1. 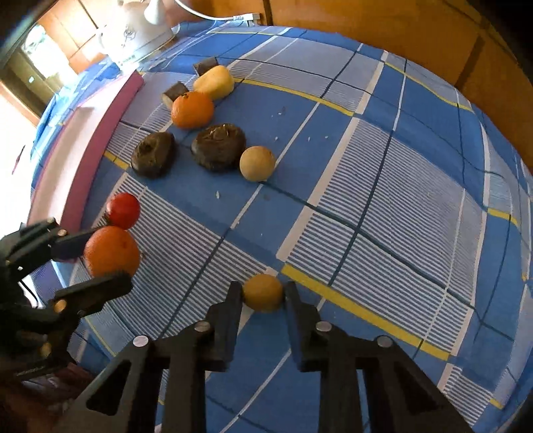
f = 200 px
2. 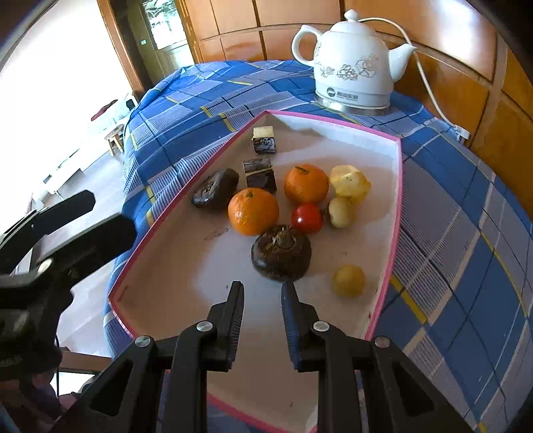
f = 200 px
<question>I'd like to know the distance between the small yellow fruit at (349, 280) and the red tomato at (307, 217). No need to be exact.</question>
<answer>58 millimetres</answer>
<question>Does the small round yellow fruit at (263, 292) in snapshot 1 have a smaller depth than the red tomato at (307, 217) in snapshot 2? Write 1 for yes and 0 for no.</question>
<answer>1</answer>
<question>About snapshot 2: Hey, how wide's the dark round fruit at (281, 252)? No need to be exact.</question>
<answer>43 millimetres</answer>
